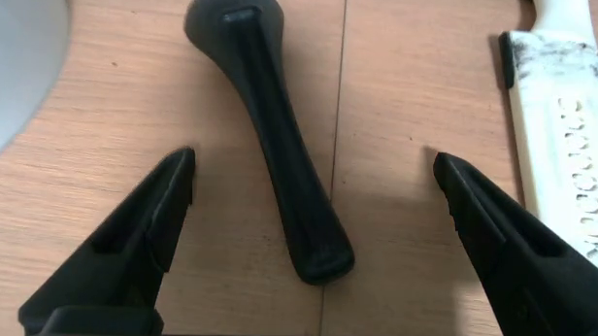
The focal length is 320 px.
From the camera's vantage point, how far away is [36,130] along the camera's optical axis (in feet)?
0.459

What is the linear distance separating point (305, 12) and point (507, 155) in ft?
0.394

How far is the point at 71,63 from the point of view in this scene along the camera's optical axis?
0.151 metres

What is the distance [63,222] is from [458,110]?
0.602 feet

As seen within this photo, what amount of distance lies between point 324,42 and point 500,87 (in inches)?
3.54

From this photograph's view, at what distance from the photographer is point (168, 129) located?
0.471 ft

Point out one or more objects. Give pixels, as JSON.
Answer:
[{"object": "black spoon", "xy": [275, 140]}, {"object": "white knife", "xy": [557, 140]}]

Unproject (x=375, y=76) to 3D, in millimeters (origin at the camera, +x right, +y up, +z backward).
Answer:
(37, 45, -156)

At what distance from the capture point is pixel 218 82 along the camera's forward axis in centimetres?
15.2

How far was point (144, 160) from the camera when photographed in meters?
0.140

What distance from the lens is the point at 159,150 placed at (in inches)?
5.56

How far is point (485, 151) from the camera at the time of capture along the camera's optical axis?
5.85 inches

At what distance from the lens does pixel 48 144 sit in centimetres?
13.9

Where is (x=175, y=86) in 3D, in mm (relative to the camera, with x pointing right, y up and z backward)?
(-59, 38, -149)
